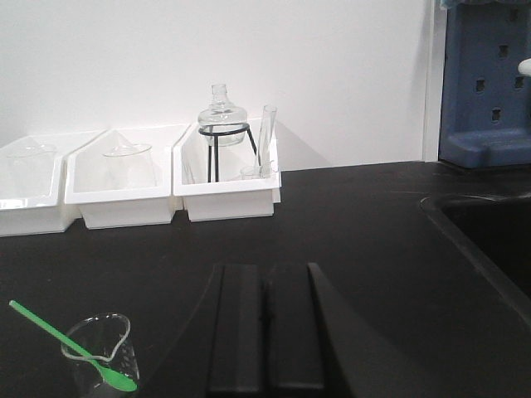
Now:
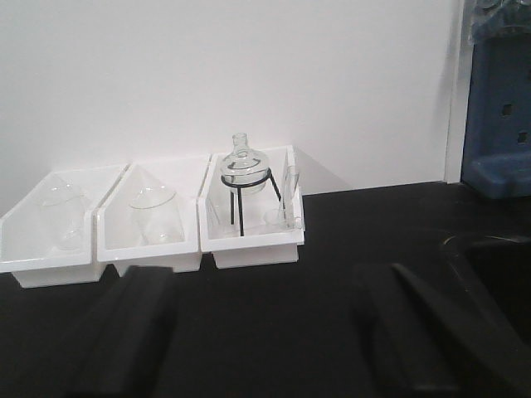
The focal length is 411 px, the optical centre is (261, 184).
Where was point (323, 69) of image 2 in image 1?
[303, 39]
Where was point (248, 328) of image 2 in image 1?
[217, 262]
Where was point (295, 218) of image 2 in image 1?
[271, 162]
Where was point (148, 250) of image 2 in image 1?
[117, 193]
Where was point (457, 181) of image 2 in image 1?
[435, 160]
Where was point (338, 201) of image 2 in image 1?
[317, 175]
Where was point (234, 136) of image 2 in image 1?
[213, 86]
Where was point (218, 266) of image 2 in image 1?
[191, 219]
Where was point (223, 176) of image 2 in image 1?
[201, 127]
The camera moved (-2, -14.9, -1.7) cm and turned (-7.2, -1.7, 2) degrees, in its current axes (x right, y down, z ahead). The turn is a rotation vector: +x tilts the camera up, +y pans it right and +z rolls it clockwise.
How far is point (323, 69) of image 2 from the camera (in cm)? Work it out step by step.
Match in image 1: (303, 39)
Lens distortion: small
Without the rotation = (303, 39) rotated by (7.2, 1.7, -2) degrees = (312, -24)
Disparity in y = -24 - 69 = -93 px
Pixels from centre = -24 - 184 = -208 px
Depth = (focal length × move down - pixels from centre × move ahead) / disparity = (411 × (-14.9) - (-208) × (-1.7)) / (-93) = (-6123.9 - 353.6) / (-93) = -6477.5 / (-93) = 69.7 cm
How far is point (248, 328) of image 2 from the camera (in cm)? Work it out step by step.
Match in image 1: (217, 262)
Lens distortion: small
Without the rotation = (217, 262) rotated by (7.2, 1.7, -2) degrees = (232, 211)
Disparity in y = 211 - 328 = -117 px
Pixels from centre = 211 - 184 = 27 px
Depth = (focal length × move down - pixels from centre × move ahead) / disparity = (411 × (-14.9) - 27 × (-1.7)) / (-117) = (-6123.9 - (-45.9)) / (-117) = -6078 / (-117) = 51.9 cm
